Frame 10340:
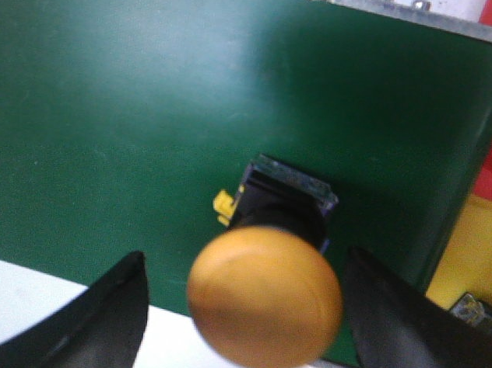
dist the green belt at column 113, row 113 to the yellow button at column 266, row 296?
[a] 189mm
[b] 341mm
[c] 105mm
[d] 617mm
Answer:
[c] 105mm
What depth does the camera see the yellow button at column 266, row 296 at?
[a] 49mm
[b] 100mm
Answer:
[b] 100mm
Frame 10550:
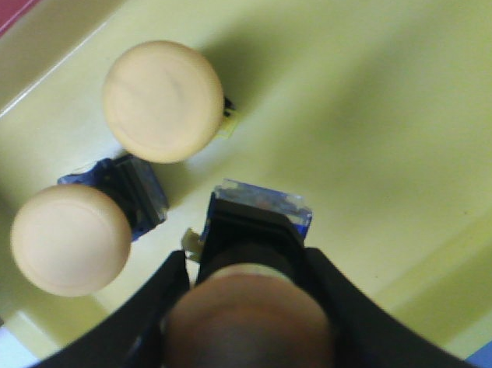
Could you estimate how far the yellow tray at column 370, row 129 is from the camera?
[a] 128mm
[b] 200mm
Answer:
[b] 200mm
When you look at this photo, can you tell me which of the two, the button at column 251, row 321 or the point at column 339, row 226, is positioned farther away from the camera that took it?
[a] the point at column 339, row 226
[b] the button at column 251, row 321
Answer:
[a] the point at column 339, row 226
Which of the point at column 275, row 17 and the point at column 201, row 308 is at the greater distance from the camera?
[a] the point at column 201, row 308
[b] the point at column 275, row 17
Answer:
[b] the point at column 275, row 17
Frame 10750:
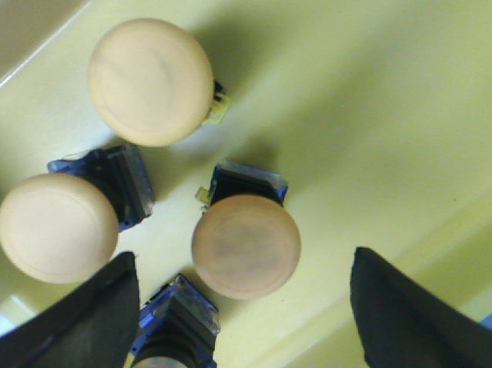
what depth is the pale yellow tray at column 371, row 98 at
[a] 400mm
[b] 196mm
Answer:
[b] 196mm
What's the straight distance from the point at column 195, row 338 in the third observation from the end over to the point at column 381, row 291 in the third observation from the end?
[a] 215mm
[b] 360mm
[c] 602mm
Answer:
[a] 215mm
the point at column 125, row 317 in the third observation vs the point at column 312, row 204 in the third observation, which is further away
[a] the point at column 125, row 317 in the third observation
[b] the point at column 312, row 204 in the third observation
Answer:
[b] the point at column 312, row 204 in the third observation
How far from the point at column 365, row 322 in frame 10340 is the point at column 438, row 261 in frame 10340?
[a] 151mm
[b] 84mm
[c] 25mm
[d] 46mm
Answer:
[b] 84mm
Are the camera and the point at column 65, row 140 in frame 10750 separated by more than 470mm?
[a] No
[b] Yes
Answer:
[a] No
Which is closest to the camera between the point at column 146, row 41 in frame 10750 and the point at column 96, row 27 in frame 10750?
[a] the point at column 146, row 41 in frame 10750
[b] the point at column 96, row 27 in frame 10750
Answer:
[a] the point at column 146, row 41 in frame 10750
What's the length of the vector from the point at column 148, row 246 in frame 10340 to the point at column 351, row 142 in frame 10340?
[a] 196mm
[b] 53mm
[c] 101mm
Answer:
[c] 101mm
